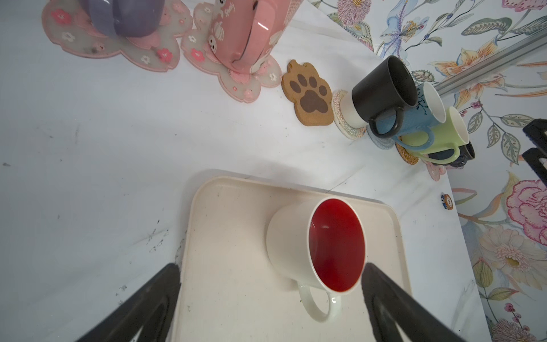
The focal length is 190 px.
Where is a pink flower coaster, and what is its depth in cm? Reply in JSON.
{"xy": [152, 51], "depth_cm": 22.8}
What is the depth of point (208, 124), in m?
0.241
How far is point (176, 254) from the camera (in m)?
0.189
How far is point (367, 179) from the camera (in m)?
0.380
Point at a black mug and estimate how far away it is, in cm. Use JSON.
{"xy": [384, 91], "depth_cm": 30.4}
